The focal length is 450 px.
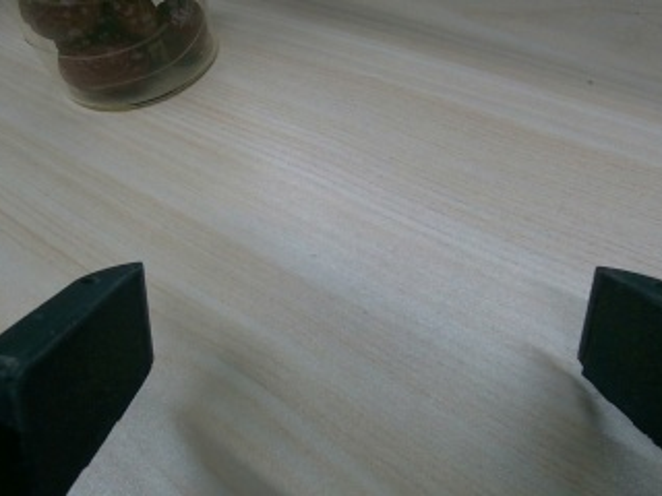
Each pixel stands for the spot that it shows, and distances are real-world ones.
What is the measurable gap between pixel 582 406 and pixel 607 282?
0.112 ft

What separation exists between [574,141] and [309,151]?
82mm

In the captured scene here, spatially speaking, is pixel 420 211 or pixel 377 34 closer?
pixel 420 211

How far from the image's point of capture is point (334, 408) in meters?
0.101

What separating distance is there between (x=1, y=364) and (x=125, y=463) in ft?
0.181

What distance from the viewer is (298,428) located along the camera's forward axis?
99 mm

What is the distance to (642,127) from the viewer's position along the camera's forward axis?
14.0cm

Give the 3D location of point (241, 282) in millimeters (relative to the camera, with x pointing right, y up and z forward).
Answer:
(-24, -9, 120)

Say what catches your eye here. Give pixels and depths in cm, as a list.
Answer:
- jar [118, 52]: 14.8 cm

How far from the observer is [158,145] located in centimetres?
15.3

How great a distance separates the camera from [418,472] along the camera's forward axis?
0.092 meters

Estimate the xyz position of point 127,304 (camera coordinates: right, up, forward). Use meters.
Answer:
(-0.034, -0.010, 0.074)

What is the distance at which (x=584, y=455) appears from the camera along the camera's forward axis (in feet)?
0.301

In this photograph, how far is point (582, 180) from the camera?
130mm

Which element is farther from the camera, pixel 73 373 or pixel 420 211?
pixel 420 211

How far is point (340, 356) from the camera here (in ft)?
0.351

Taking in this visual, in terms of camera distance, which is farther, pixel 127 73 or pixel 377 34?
pixel 377 34

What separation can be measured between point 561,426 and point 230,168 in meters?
0.114
